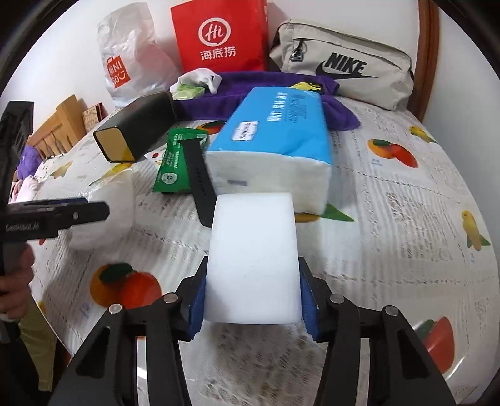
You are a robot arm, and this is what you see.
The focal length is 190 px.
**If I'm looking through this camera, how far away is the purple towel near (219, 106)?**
Depth: 10.0 in.

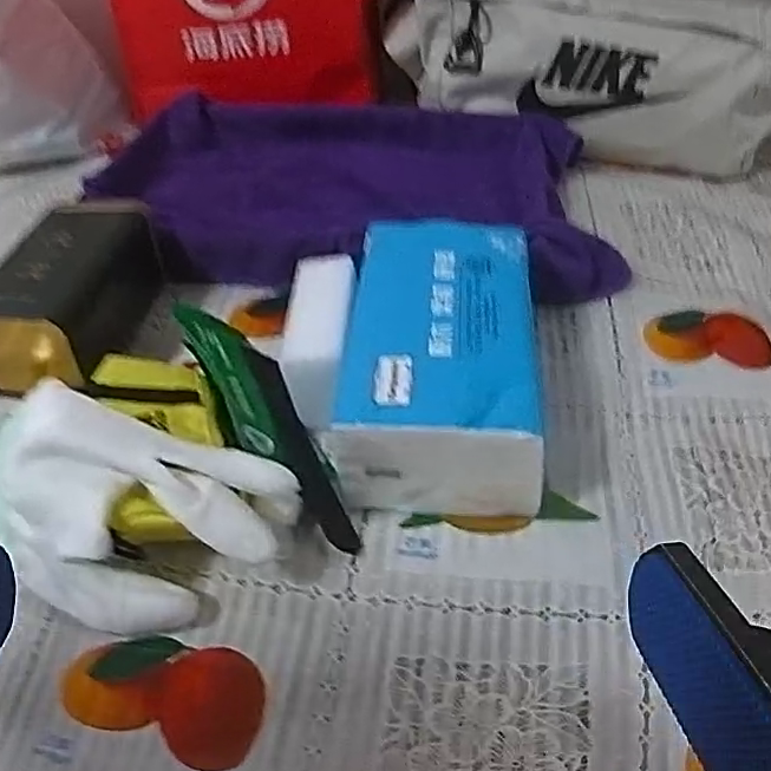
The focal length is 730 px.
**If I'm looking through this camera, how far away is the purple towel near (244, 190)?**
Depth: 22.1 in.

